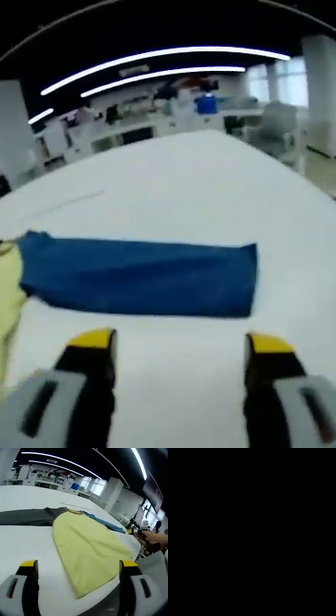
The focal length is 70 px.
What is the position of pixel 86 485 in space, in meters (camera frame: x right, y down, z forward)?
(0.357, -4.290, 5.901)

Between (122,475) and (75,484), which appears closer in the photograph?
(75,484)

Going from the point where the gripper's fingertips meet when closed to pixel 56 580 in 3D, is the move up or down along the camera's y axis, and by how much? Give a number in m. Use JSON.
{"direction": "down", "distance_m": 0.056}

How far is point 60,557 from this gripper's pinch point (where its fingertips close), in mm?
73

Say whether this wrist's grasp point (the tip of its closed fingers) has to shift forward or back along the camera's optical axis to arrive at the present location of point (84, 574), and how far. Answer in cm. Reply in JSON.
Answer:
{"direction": "forward", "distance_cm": 4.0}

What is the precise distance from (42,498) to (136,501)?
5440 mm

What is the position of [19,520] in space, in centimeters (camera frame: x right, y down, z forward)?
(-23.3, -4.1, 18.7)

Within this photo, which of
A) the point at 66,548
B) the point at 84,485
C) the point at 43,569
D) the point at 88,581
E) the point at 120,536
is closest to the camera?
the point at 43,569

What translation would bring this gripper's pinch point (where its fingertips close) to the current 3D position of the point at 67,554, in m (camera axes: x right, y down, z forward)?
(-0.032, 0.014, 0.068)

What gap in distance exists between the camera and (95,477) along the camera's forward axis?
17.615 ft

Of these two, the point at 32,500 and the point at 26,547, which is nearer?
the point at 26,547

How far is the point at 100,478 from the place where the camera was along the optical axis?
4.983 metres

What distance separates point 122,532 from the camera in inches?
23.44

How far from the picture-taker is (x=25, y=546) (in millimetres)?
141

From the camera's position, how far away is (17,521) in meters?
0.180

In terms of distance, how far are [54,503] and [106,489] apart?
485.9 cm

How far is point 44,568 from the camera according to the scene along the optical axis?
5.19 inches

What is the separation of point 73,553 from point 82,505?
0.616 metres

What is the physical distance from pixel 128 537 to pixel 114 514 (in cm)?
510.7

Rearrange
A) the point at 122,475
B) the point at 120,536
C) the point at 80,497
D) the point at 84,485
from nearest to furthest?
the point at 120,536
the point at 80,497
the point at 122,475
the point at 84,485

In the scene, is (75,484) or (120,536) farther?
(75,484)

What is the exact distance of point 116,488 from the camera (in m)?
3.738

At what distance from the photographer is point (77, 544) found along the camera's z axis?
24.0 cm

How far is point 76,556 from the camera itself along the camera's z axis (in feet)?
0.662

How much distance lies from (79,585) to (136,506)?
17.764 feet

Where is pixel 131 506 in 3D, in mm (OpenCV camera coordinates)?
(3301, -1704, 4053)

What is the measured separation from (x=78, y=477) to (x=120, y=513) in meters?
5.515
